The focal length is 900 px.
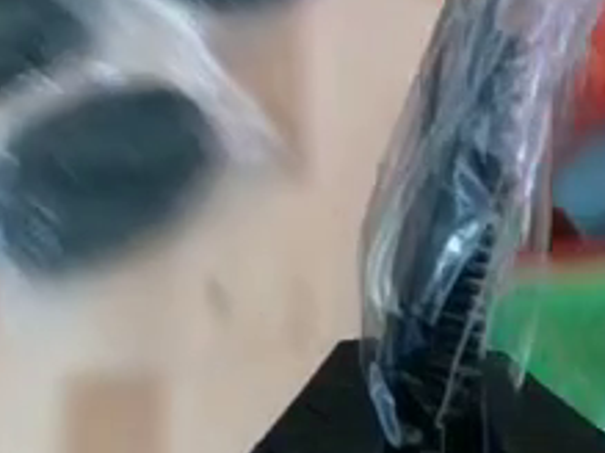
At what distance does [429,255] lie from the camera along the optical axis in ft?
0.267

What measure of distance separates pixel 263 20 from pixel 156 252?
11.7 centimetres

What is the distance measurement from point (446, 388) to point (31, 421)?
10.45 inches

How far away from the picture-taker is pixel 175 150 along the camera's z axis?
36.4cm

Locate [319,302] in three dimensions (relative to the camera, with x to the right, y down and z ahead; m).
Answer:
(0.006, 0.027, 0.322)

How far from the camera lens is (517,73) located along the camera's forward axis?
0.266 ft

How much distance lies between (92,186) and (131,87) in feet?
0.164

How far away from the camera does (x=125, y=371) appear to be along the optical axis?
1.057 feet

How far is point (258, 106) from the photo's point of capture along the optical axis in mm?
369

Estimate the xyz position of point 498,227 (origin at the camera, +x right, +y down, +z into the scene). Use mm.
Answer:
(18, 0, 80)

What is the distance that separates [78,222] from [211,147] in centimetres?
6.0

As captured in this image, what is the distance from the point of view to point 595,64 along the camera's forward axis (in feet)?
1.085

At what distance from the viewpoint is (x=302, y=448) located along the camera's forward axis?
3.00 inches

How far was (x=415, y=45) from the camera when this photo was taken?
370 mm

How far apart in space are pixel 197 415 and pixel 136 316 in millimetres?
46

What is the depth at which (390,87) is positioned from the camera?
363 mm

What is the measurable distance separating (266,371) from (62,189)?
11.8 centimetres

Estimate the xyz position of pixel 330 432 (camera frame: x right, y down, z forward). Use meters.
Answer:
(0.003, 0.018, 0.079)
